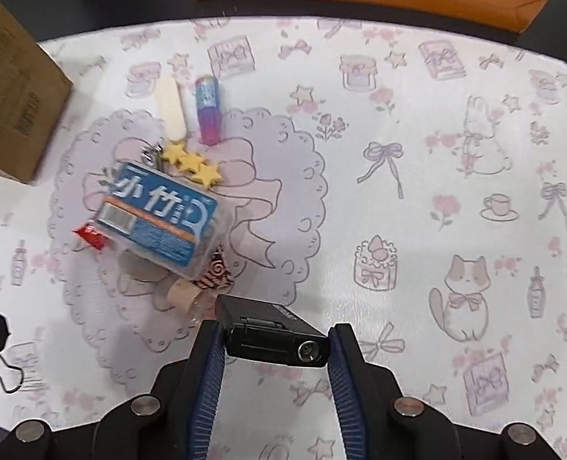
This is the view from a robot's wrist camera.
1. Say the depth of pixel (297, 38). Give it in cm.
Pixel (297, 38) is at a depth of 31.0 centimeters.
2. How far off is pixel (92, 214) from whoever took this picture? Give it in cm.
Along the camera's viewing axis, pixel (92, 214) is 28.6 centimeters out.
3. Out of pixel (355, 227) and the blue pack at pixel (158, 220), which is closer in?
Measured from the camera, the closer of pixel (355, 227) and the blue pack at pixel (158, 220) is the blue pack at pixel (158, 220).
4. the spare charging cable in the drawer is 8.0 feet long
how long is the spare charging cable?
8.0 feet
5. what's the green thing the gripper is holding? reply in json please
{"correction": "it isn't green, it's black", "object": "a small boxy black item with a round bit on its end"}
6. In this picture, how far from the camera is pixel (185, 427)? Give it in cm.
The distance from the camera to pixel (185, 427) is 6.9 centimeters.
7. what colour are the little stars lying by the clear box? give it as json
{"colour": "yellow"}
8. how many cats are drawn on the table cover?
just one
